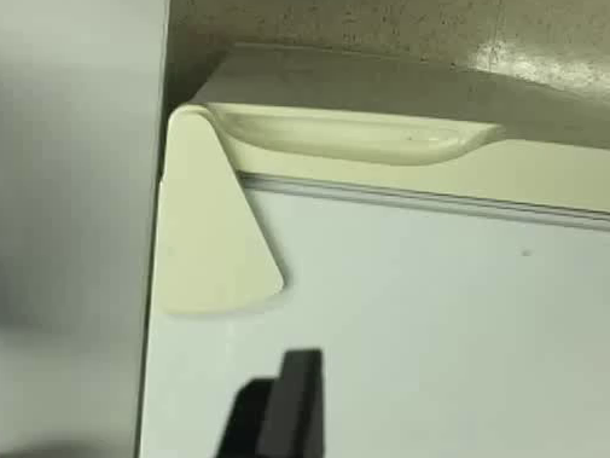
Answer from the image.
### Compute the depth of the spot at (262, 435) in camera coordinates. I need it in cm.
13 centimeters

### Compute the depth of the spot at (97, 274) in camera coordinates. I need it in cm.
59 centimeters

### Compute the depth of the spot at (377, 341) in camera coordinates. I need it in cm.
47 centimeters

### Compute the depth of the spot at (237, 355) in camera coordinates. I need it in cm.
48 centimeters

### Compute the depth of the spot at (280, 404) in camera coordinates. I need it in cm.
14 centimeters

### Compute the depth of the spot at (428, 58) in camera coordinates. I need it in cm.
124 centimeters

